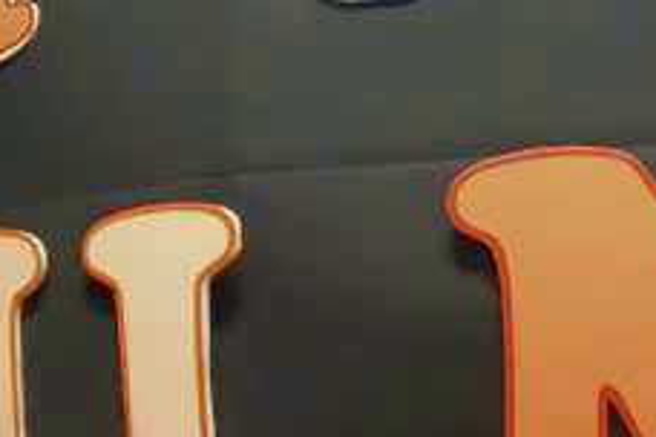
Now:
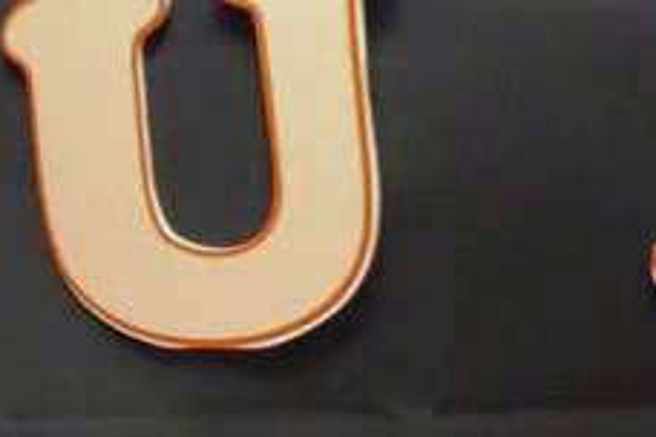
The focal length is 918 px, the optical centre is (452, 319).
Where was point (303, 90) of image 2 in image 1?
[154, 368]
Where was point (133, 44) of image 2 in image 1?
[12, 303]
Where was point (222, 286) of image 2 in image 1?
out of view
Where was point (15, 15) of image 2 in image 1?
out of view
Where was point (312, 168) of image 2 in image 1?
out of view
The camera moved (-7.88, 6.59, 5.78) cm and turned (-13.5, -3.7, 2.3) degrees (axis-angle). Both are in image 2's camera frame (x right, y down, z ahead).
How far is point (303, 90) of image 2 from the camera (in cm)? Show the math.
Match in image 1: (154, 368)
Lens distortion: too large to triangulate
Depth ≈ 61.3 cm
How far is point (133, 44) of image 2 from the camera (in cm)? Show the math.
Match in image 1: (12, 303)
Lens distortion: too large to triangulate
Depth ≈ 64.4 cm
